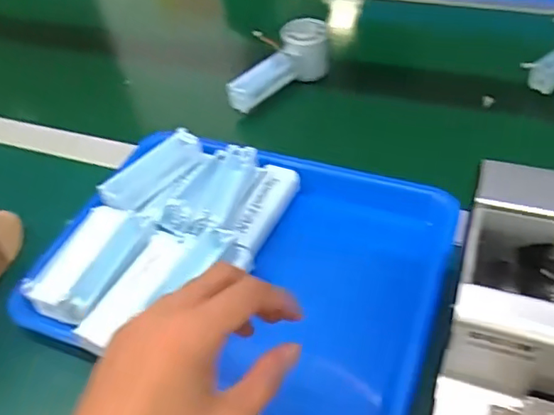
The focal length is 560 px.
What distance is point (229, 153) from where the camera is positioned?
0.528 metres

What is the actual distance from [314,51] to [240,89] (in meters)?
0.111

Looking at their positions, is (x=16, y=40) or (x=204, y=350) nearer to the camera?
(x=204, y=350)

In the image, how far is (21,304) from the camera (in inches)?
18.09

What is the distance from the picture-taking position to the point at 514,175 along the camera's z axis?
13.62 inches

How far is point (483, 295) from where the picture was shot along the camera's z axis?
0.292 m

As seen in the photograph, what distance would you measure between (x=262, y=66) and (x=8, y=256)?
34.2 centimetres

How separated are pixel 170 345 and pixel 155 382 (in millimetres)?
19

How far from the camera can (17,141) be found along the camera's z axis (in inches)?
64.81

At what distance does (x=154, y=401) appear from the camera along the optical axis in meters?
0.259

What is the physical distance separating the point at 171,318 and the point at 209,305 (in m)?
0.020

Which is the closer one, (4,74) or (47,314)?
(47,314)

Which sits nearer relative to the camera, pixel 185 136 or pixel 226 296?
pixel 226 296

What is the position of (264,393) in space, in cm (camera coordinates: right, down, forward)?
(-0.7, 9.8, 29.6)

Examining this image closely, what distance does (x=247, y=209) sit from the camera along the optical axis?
1.675 ft

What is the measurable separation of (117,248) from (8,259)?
0.138 m

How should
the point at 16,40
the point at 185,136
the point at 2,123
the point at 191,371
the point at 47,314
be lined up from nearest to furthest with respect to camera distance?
the point at 191,371
the point at 47,314
the point at 185,136
the point at 2,123
the point at 16,40

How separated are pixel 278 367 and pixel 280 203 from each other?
23.6cm

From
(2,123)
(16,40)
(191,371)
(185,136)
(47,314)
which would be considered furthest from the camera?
(16,40)

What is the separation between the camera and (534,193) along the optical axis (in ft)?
1.108

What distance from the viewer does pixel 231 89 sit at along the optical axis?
0.635m

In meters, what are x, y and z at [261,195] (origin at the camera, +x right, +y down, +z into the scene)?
(-0.015, -0.012, 0.525)

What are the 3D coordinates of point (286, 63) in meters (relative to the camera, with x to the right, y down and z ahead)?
(0.011, -0.172, 0.670)
